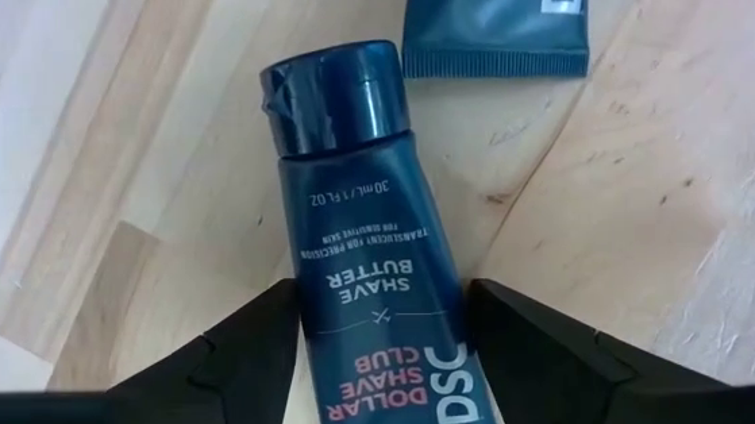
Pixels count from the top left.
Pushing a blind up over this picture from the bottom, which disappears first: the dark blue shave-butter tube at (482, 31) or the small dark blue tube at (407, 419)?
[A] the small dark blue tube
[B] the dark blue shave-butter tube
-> [A] the small dark blue tube
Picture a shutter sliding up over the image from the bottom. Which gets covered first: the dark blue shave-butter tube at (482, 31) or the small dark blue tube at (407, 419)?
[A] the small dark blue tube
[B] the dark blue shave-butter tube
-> [A] the small dark blue tube
